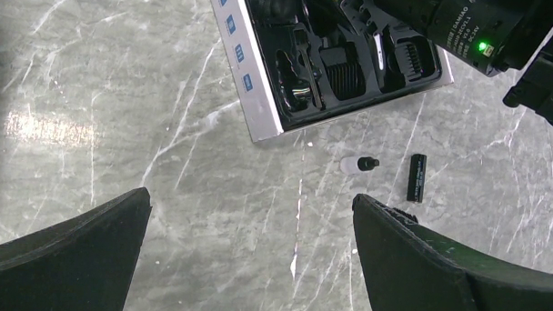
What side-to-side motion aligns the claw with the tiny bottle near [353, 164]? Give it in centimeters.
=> Approximately 11.1 cm to the right.
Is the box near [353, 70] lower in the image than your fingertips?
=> No.
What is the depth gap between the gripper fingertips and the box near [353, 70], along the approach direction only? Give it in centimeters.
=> 24.4 cm in the pointing direction.
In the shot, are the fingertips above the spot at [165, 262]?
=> Yes.
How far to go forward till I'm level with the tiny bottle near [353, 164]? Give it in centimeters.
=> I'd say 18.8 cm.
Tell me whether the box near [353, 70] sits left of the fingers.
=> no
